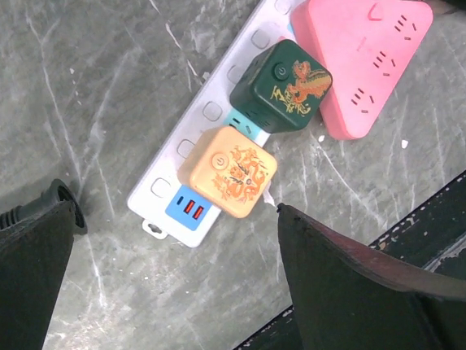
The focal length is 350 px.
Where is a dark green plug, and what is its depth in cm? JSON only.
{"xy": [285, 84], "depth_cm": 27.3}
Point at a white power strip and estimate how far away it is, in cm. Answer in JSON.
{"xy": [158, 190], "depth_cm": 31.4}
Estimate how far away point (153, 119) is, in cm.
34.2
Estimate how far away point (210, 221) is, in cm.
32.5
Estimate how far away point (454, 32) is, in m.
0.411
